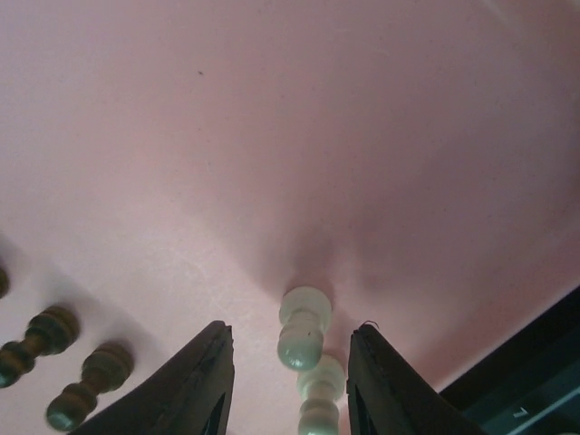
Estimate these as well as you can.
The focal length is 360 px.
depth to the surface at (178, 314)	4.7 inches
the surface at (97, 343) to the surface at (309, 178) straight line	3.8 inches
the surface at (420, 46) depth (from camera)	3.6 inches
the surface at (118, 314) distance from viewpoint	4.9 inches
